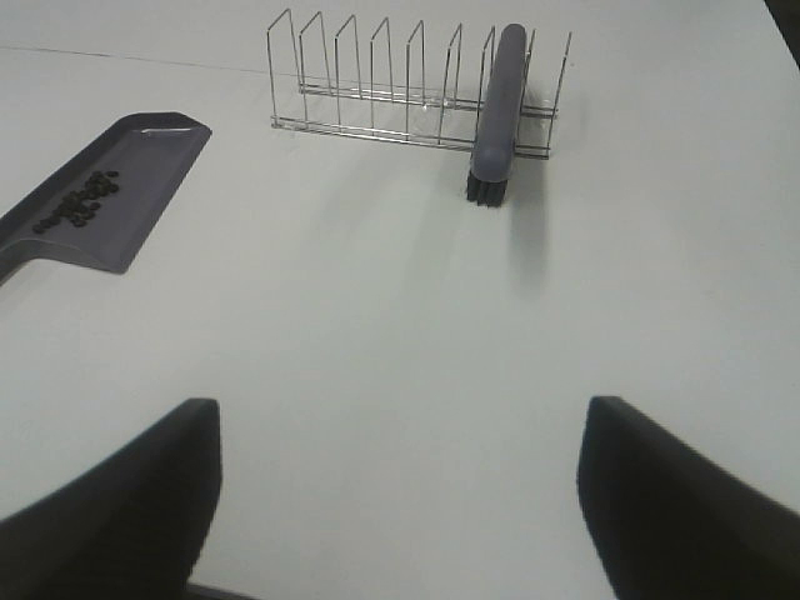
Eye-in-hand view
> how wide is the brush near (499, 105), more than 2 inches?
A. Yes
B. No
B
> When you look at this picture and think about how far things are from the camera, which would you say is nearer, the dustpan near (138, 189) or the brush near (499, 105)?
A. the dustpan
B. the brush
B
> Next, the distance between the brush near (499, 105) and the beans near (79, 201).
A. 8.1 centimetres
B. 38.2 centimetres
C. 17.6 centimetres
B
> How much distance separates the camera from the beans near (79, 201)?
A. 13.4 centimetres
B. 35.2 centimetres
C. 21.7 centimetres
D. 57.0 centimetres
D
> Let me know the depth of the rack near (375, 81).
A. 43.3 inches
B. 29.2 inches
B
